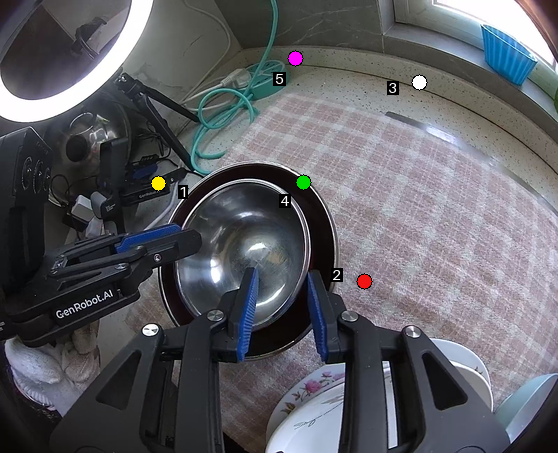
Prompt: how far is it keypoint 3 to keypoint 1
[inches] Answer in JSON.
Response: {"value_in": 17.8}

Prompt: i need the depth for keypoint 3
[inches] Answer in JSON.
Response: {"value_in": 9.9}

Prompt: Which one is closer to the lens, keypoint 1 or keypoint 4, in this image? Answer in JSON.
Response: {"value": "keypoint 4"}

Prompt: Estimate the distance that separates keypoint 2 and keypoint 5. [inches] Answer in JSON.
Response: {"value_in": 17.6}

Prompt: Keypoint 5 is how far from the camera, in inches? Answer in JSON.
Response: {"value_in": 14.4}

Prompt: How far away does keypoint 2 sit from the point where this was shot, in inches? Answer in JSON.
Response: {"value_in": 6.6}

